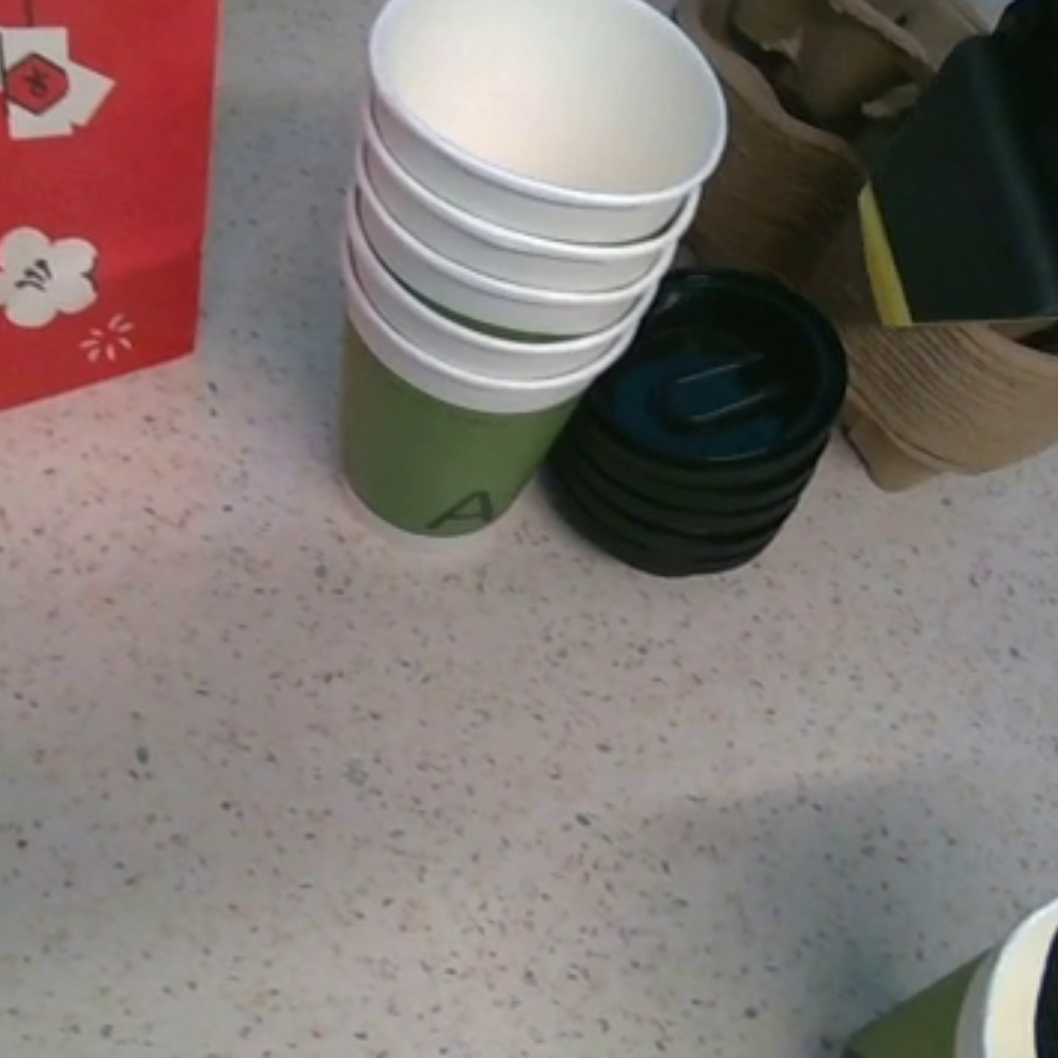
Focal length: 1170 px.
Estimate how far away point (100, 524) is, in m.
0.383
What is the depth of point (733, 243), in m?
0.455
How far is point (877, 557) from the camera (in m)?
0.445
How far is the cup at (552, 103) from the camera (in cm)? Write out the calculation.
Real size ≈ 8.7 cm
Endpoints: (381, 18), (705, 180)
Size in the image = sqrt((705 - 381)^2 + (180 - 18)^2) = 362 px
Depth = focal length * real size / size in the image = 1170 * 8.7 / 362 = 28.1 cm
